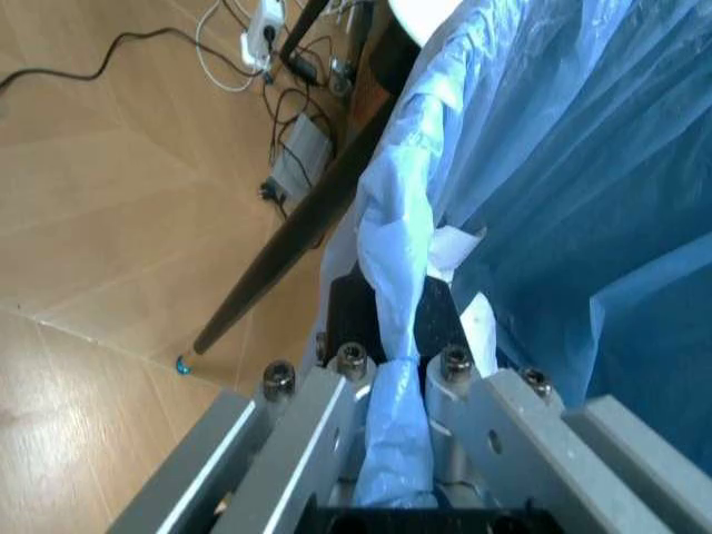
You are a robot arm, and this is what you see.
please estimate depth for the spot at column 146, row 251
a. 0.57 meters b. 0.40 meters c. 0.83 meters d. 1.19 meters
Answer: c
How far away from the viewer does the spot at column 162, row 40 sit?
a. 1.43 meters b. 1.01 meters
Answer: b
Depth estimate for the spot at column 233, row 188, please.
a. 0.68 meters b. 1.48 meters c. 2.19 meters d. 1.00 meters
Answer: d
